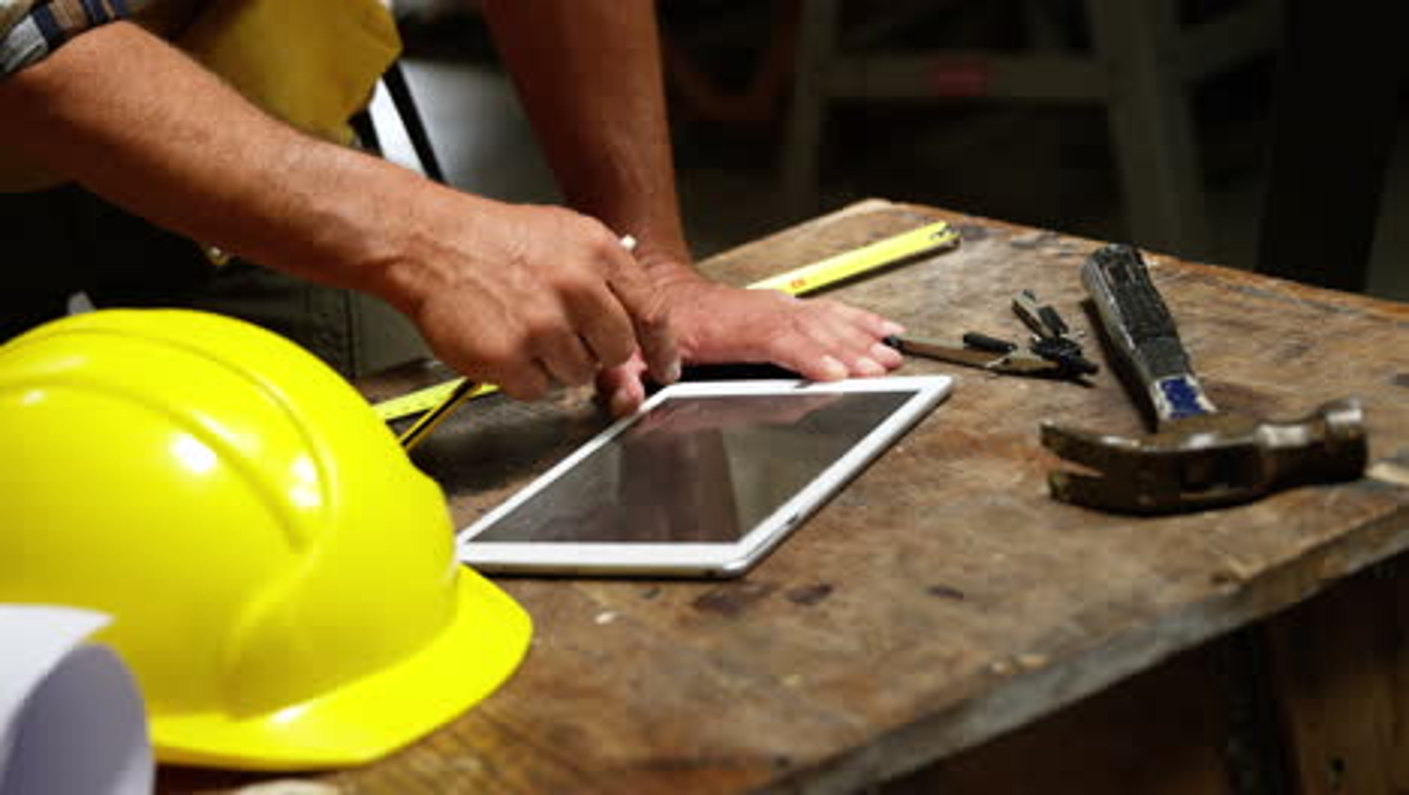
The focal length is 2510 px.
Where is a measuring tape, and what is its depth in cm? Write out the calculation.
Pixel: (784, 281)
Opposite edges: (380, 414), (952, 233)
Size in the image = sqrt((952 - 380)^2 + (414 - 233)^2) = 600 px
Physical size: about 39.0 cm
Depth = focal length * physical size / size in the image = 2510 * 39.0 / 600 = 163.2 cm
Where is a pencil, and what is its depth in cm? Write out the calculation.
Pixel: (456, 395)
Opposite edges: (401, 444), (633, 239)
Size in the image = sqrt((633 - 401)^2 + (444 - 239)^2) = 310 px
Physical size: about 17.5 cm
Depth = focal length * physical size / size in the image = 2510 * 17.5 / 310 = 141.7 cm
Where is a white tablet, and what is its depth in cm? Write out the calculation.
Pixel: (699, 480)
Opposite edges: (465, 558), (946, 389)
Size in the image = sqrt((946 - 465)^2 + (558 - 389)^2) = 510 px
Physical size: about 26.8 cm
Depth = focal length * physical size / size in the image = 2510 * 26.8 / 510 = 131.9 cm
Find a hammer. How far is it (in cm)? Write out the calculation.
Pixel: (1187, 420)
Opposite edges: (1082, 281), (1356, 477)
Size in the image = sqrt((1356 - 1082)^2 + (477 - 281)^2) = 337 px
Physical size: about 16.2 cm
Depth = focal length * physical size / size in the image = 2510 * 16.2 / 337 = 120.7 cm
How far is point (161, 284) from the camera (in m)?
1.77
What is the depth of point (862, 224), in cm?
173.6
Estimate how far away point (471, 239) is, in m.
1.37
